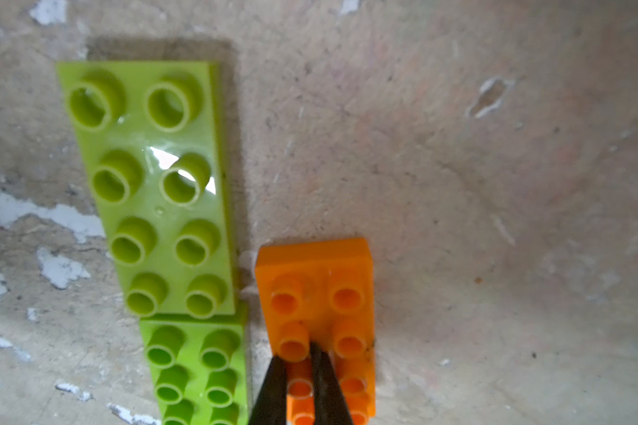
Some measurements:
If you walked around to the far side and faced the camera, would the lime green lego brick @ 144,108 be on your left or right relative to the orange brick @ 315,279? right
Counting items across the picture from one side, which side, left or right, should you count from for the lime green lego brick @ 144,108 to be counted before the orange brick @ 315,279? left
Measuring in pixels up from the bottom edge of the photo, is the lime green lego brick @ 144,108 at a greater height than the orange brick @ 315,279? yes
